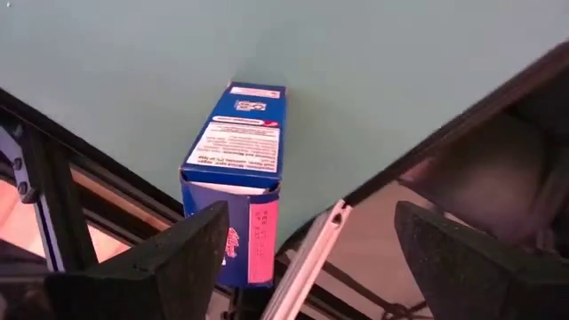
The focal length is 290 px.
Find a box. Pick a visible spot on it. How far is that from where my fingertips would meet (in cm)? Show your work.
Where the fingertips would meet: pixel (313, 213), depth ≈ 11.0 cm
Box: pixel (232, 167), depth ≈ 11.7 cm
Forward = object depth − fingertip depth = 11.7 − 11.0 = 0.7 cm
Right of the fingertips ≈ -3.2 cm
Down from the fingertips ≈ -1.7 cm
Straight-line distance = √(forward² + right² + down²) = √(0.7² + (-3.2)² + (-1.7)²) = 3.7 cm
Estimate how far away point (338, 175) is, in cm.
25.9
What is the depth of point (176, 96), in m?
0.218
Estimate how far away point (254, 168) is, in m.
0.119
